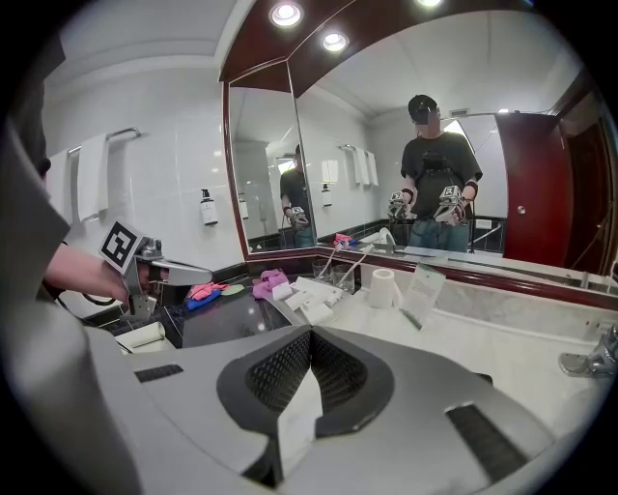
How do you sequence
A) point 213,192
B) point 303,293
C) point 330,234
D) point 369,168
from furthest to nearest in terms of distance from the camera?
point 369,168 > point 330,234 > point 213,192 > point 303,293

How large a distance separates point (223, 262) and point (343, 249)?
1.930ft

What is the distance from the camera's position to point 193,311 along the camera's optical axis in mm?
481

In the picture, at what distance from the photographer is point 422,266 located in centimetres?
31.3

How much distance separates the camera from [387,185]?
1518 millimetres

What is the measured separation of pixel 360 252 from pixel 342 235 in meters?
0.731

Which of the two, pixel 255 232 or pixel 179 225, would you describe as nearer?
pixel 179 225

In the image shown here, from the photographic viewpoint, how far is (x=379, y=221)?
1.701 metres

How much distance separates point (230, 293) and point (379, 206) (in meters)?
1.765

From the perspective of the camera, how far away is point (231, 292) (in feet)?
2.043

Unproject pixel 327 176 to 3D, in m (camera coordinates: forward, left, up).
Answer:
(1.085, -0.135, 0.591)

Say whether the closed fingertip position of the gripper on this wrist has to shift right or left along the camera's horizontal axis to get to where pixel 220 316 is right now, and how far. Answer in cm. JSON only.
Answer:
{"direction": "left", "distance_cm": 31.9}

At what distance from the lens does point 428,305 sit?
0.887 feet

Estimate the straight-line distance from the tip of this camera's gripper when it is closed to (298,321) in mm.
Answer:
264

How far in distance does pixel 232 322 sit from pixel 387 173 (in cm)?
193.3

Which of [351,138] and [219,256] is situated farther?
[351,138]

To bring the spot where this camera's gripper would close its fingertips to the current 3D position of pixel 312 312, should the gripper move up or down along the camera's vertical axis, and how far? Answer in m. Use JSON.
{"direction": "down", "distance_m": 0.105}

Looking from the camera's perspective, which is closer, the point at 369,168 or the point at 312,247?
the point at 312,247

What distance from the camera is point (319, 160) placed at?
1.017 meters

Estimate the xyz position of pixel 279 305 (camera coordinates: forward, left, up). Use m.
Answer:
(0.408, 0.092, -0.161)

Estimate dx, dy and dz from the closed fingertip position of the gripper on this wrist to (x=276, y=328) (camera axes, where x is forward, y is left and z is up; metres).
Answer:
(0.275, 0.091, -0.169)

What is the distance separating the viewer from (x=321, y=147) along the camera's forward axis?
1.019m

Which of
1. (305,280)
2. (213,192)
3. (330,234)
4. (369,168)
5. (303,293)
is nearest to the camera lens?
(303,293)

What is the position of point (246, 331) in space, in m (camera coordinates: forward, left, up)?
(0.376, 0.189, -0.237)

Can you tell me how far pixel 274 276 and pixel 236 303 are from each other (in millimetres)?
207

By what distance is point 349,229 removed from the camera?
1.322m

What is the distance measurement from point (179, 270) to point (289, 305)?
285 mm
